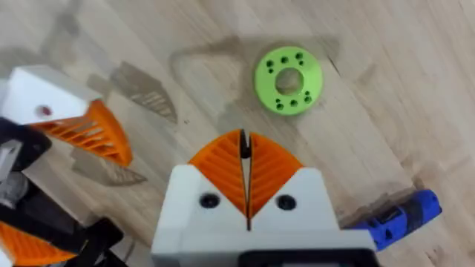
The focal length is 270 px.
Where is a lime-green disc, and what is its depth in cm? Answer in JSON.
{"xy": [287, 56], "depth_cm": 34.2}
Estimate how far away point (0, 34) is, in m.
0.345
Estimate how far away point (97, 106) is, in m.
0.211
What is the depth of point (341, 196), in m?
0.423
